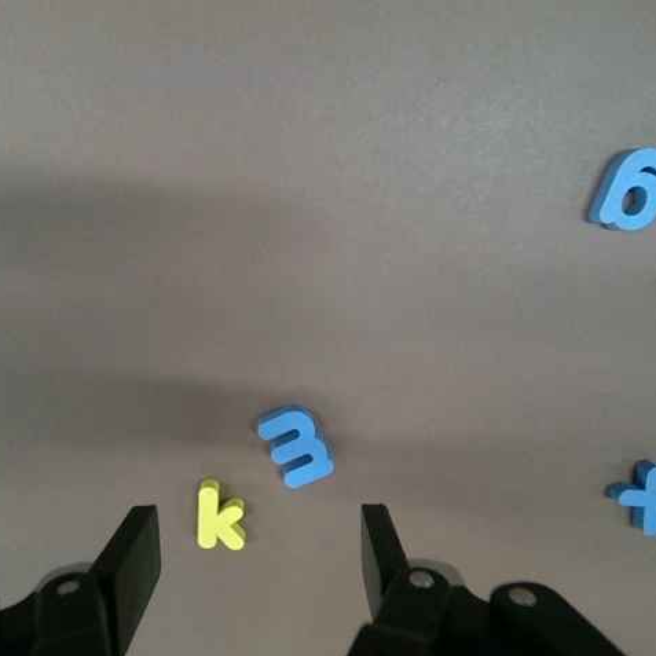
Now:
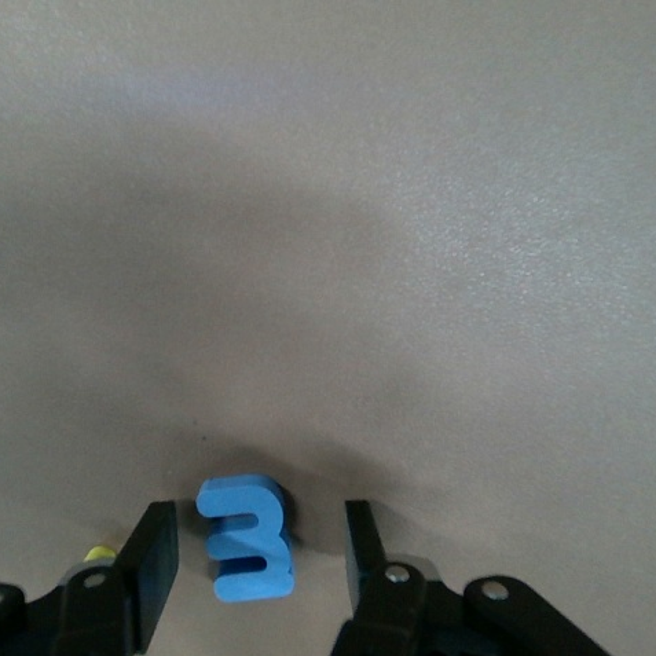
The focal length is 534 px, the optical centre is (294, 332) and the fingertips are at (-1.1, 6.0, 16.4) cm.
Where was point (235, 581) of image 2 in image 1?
[296, 473]
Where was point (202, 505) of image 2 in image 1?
[262, 433]
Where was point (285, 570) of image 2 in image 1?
[325, 458]
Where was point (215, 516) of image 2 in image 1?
[272, 438]
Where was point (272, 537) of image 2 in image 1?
[311, 440]
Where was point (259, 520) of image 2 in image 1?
[300, 432]
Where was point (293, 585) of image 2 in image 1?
[333, 465]
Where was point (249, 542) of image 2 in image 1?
[298, 447]
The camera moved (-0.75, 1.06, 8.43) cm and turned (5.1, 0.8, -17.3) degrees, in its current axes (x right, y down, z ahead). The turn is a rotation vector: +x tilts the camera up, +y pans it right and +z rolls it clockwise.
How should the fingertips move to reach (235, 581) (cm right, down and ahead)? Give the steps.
Same point in image 1: (296, 473)
Lens distortion: small
Without the rotation = (296, 473) rotated by (-5.1, -0.8, 17.3) degrees = (238, 517)
Parallax in y = 517 - 581 = -64 px
Pixels from centre = 517 - 332 = 185 px
Depth = (focal length · move down - pixels from centre · move ahead) / parallax = (534 · 1.06 - 185 · 8.43) / (-64) = (566.04 - 1559.55) / (-64) = -993.51 / (-64) = 15.5 cm
Right of the camera = (x - centre x) · depth / focal length = (235 - 294) · 15.5 / 534 = -1.7 cm
Down from the camera = (y - centre y) · depth / focal length = (581 - 332) · 15.5 / 534 = 7.2 cm
Offset = (right, down, depth) - fingertips = (-1.7, 7.2, 15.5) - (-1.1, 6.0, 16.4) = (-0.6, 1.2, -0.9) cm
Would closing now pinch that exact spot? maybe
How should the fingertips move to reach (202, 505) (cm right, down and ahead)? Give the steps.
Same point in image 1: (262, 433)
Lens distortion: small
Without the rotation = (262, 433) rotated by (-5.1, -0.8, 17.3) degrees = (217, 467)
Parallax in y = 467 - 505 = -38 px
Pixels from centre = 467 - 332 = 135 px
Depth = (focal length · move down - pixels from centre · move ahead) / parallax = (534 · 1.06 - 135 · 8.43) / (-38) = (566.04 - 1138.05) / (-38) = -572.01 / (-38) = 15.1 cm
Right of the camera = (x - centre x) · depth / focal length = (202 - 294) · 15.1 / 534 = -2.6 cm
Down from the camera = (y - centre y) · depth / focal length = (505 - 332) · 15.1 / 534 = 4.9 cm
Offset = (right, down, depth) - fingertips = (-2.6, 4.9, 15.1) - (-1.1, 6.0, 16.4) = (-1.5, -1.1, -1.3) cm
Would closing now pinch that exact spot? maybe
